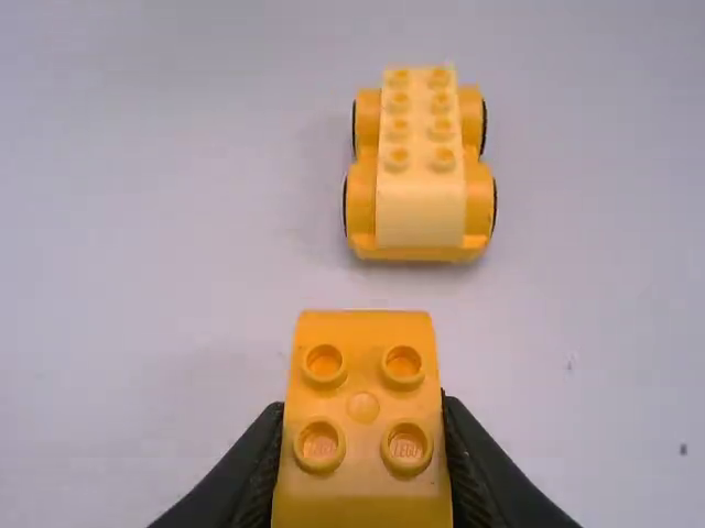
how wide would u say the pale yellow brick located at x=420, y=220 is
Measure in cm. 3.0
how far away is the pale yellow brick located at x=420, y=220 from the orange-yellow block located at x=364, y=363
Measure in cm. 7.6
